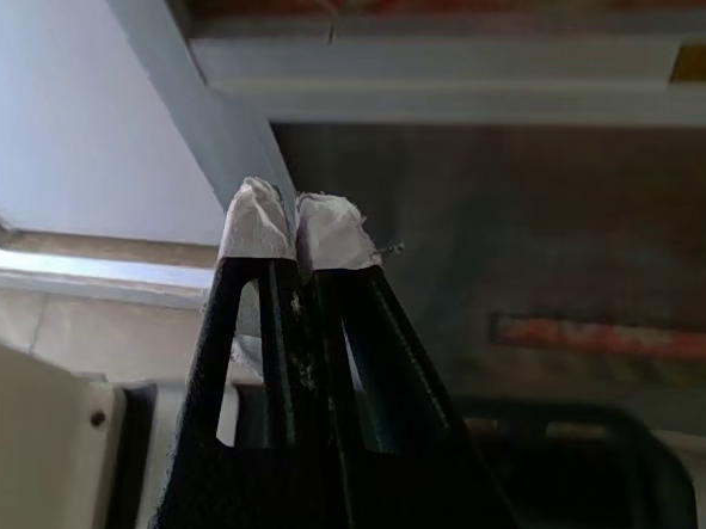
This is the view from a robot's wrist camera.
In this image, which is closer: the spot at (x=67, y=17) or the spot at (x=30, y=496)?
the spot at (x=30, y=496)
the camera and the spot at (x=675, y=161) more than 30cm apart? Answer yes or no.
yes
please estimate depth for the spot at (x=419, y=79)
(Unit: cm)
approx. 45.5cm
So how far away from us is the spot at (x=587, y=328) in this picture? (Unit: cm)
approx. 77.8cm
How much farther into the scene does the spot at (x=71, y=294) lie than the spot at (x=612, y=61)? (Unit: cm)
approx. 111.6cm
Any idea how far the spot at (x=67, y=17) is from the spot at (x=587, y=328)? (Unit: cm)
approx. 60.7cm
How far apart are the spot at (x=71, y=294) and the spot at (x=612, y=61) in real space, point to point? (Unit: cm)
approx. 133.6cm
